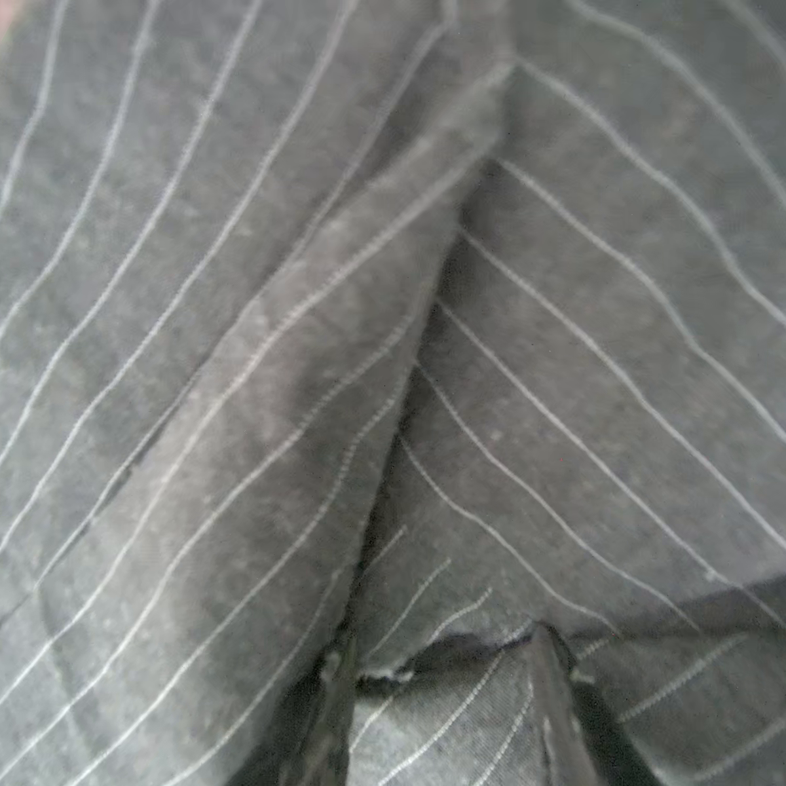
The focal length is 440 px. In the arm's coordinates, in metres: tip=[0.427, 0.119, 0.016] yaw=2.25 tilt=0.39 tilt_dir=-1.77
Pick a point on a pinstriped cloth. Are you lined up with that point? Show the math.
Pinstriped cloth: at (581, 312)
Where the gripper would land: (434, 641)
Offset right in the picture ≈ 0.028 m
Offset up in the picture ≈ 0.066 m
Picture right, in the arm's axes = (cos(yaw), sin(yaw)) = (cos(2.25), sin(2.25)) = (-0.628, 0.778)
Picture up, in the arm's axes = (-sin(yaw), cos(yaw)) = (-0.778, -0.628)
Move = offset right × picture right + offset up × picture up = 0.028 × (-0.628, 0.778) + 0.066 × (-0.778, -0.628) = (-0.069, -0.020) m
Goal = tip + move = (0.427, 0.119) + (-0.069, -0.020) = (0.358, 0.099) m
Distance to move = √((-0.069)² + (-0.020)²) = 0.072 m
Lined up (within 0.02 m)? 0.072 ≥ 0.02, so no
